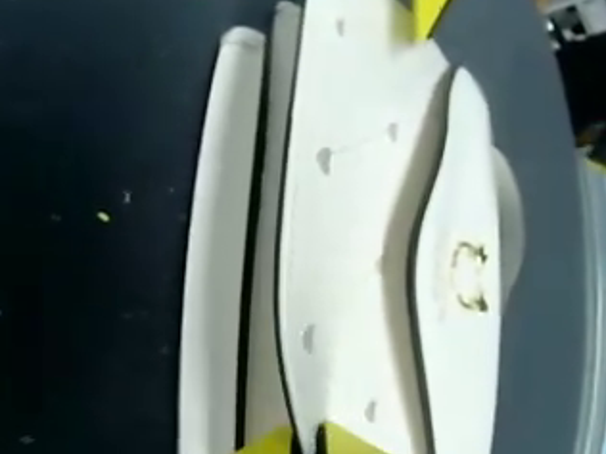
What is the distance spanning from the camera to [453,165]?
0.148m

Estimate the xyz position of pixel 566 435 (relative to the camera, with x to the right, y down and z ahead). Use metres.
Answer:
(0.310, 0.235, 0.354)

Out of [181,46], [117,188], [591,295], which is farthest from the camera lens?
[591,295]

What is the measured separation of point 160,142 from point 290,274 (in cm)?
7.5

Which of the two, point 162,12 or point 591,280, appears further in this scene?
point 591,280

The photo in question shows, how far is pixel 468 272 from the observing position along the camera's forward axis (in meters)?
0.146

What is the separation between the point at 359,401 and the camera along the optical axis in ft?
0.363

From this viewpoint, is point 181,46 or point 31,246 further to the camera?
point 181,46

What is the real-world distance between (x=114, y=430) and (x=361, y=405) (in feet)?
0.263

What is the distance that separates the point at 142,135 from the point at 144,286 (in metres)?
0.053

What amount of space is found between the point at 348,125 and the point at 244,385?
93mm

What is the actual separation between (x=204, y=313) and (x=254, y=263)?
0.025 meters

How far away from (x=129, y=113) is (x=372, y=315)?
107 millimetres

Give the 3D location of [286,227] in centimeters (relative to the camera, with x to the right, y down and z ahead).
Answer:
(-0.4, 0.0, 9.9)

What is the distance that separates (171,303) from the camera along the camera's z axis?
0.131m

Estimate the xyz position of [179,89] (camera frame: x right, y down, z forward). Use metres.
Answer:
(-0.047, -0.054, 0.145)

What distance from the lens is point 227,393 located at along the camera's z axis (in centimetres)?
13.1

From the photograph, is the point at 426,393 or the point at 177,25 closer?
the point at 426,393

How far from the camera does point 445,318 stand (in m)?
0.133

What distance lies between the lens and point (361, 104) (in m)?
0.123

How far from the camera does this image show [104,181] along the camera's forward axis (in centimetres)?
12.3

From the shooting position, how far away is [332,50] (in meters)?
0.116

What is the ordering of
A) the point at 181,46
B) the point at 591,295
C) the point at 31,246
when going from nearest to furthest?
the point at 31,246, the point at 181,46, the point at 591,295
